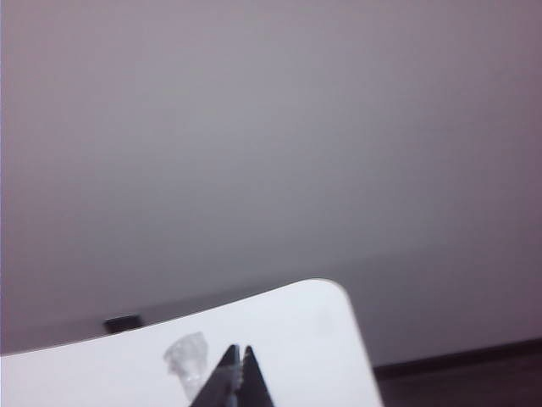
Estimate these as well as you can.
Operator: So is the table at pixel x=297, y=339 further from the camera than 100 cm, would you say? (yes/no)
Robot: No.
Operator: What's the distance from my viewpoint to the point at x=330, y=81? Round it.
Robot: 66 cm.
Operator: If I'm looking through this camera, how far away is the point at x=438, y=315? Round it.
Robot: 95 cm.
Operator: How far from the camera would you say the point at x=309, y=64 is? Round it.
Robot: 64 cm.
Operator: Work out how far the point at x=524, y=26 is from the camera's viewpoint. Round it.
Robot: 63 cm.
